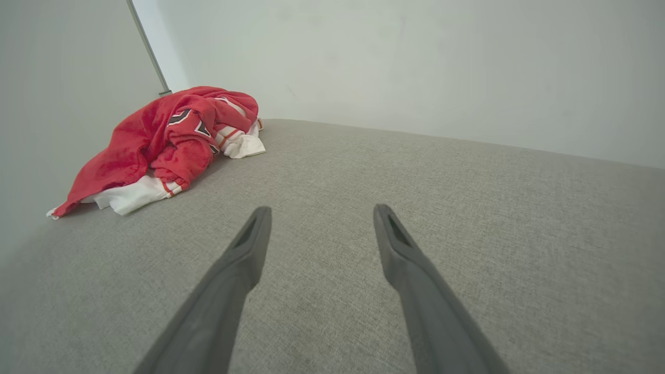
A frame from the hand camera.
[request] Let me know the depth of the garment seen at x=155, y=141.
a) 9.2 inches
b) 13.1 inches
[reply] b) 13.1 inches
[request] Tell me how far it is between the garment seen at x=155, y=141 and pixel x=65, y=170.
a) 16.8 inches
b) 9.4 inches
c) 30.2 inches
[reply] c) 30.2 inches
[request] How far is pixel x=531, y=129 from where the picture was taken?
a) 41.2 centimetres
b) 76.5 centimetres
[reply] a) 41.2 centimetres
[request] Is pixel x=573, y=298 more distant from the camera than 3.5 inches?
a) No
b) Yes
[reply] b) Yes
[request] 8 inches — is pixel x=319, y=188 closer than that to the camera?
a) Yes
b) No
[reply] b) No
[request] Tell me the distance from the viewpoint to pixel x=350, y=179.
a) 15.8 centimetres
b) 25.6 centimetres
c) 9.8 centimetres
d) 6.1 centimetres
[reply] b) 25.6 centimetres
